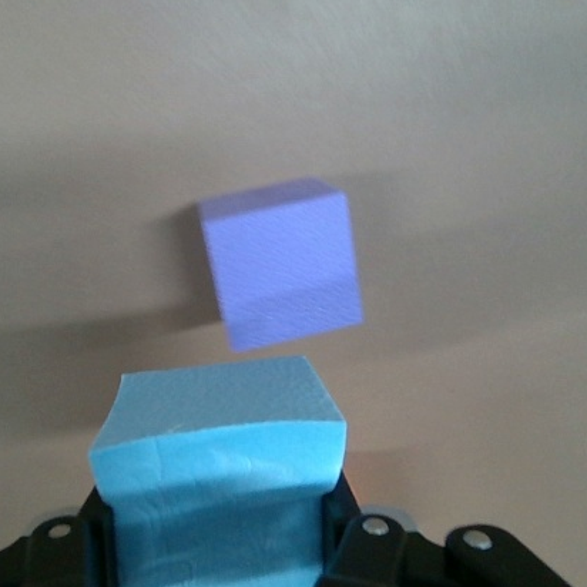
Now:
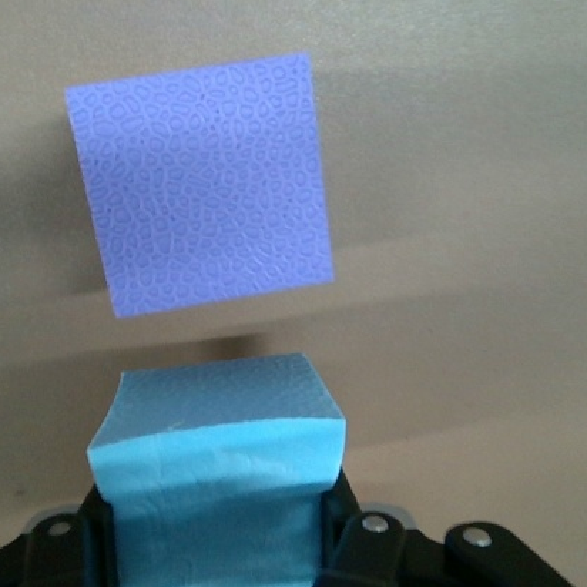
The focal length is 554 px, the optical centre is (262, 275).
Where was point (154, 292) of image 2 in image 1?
[258, 337]
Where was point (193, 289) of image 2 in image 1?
[280, 334]
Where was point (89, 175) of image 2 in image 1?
[222, 274]
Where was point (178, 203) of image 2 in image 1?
[273, 286]
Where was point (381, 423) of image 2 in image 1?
[389, 405]
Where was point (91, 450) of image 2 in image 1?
moved
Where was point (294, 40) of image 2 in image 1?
[322, 154]
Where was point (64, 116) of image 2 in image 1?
[171, 213]
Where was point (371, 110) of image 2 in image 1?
[374, 196]
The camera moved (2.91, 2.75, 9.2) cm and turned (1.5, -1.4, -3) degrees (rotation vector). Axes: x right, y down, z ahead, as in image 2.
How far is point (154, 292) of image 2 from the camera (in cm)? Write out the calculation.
Same point in image 1: (258, 337)
Lens distortion: small
With the camera's turn undone = (258, 337) rotated by (-1.5, 1.4, 3) degrees = (268, 352)
Parallax in x = 268 − 154 = 114 px
Pixels from centre = 268 − 262 = 6 px
Depth = (focal length × move right − pixels from centre × move ahead) ÷ parallax = (554 × 2.91 − 6 × 9.2) ÷ 114 = (1612.14 − 55.2) ÷ 114 = 1556.94 ÷ 114 = 13.7 cm
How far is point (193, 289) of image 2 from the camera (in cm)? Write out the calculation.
Same point in image 1: (280, 334)
Lens distortion: small
With the camera's turn undone = (280, 334) rotated by (-1.5, 1.4, 3) degrees = (290, 350)
Parallax in x = 290 − 193 = 97 px
Pixels from centre = 290 − 262 = 28 px
Depth = (focal length × move right − pixels from centre × move ahead) ÷ parallax = (554 × 2.91 − 28 × 9.2) ÷ 97 = (1612.14 − 257.6) ÷ 97 = 1354.54 ÷ 97 = 14.0 cm
